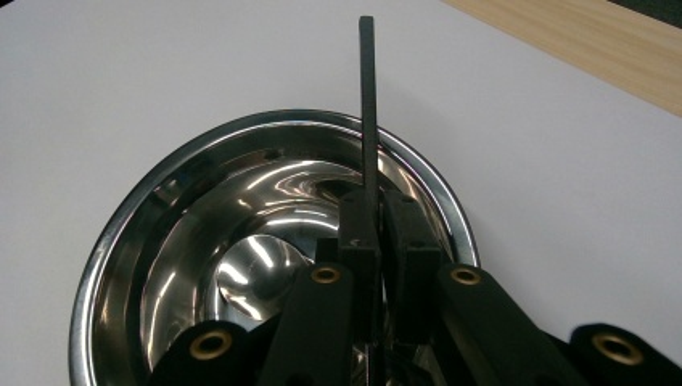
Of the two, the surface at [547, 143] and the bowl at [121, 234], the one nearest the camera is the bowl at [121, 234].
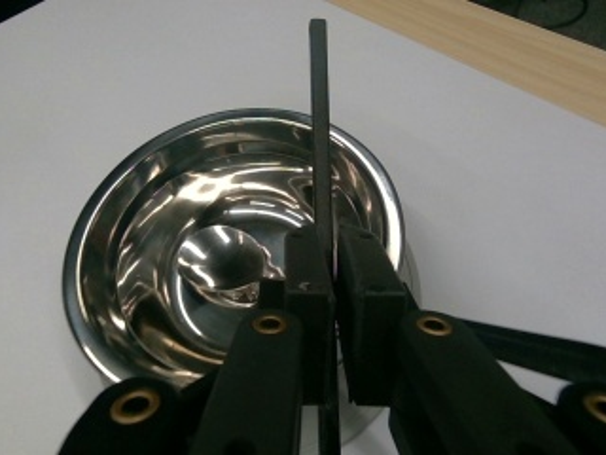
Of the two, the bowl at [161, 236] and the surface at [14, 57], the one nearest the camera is the bowl at [161, 236].
